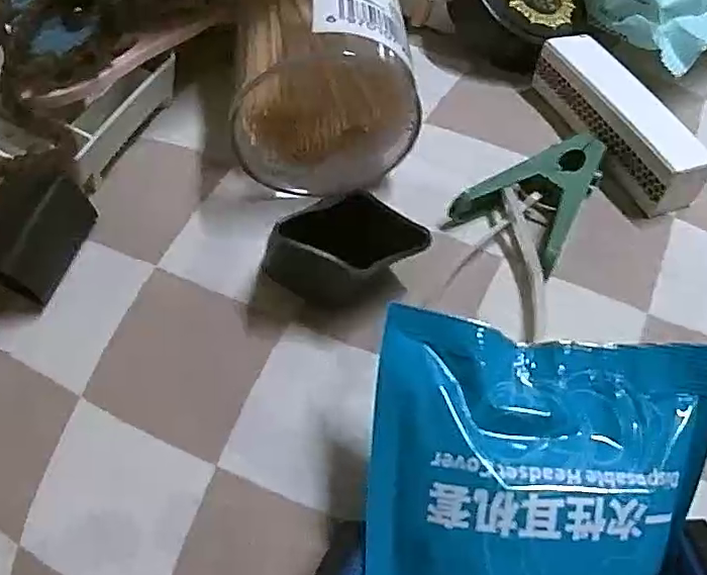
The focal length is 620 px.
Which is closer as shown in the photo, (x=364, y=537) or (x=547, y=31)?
(x=364, y=537)

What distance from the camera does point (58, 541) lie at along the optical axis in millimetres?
120

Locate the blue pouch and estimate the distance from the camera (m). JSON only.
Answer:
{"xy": [536, 483], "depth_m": 0.093}

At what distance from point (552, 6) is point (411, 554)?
17.6 cm

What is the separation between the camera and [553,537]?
0.301 ft

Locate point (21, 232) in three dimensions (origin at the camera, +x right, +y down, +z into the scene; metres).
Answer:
(-0.086, -0.016, 0.144)

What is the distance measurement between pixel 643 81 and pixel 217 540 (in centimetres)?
19.9

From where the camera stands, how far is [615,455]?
0.094 m

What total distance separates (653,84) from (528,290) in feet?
0.368

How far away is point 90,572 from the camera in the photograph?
0.116 metres

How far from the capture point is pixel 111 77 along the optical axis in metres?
0.163

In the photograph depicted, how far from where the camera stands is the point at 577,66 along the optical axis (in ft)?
0.561

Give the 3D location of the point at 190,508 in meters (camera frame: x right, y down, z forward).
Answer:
(-0.036, 0.044, 0.123)

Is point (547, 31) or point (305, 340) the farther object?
point (547, 31)

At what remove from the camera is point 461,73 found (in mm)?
197

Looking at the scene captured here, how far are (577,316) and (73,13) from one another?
0.159 metres

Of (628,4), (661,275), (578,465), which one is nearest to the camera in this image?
(578,465)

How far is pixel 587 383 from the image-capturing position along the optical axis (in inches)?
3.85
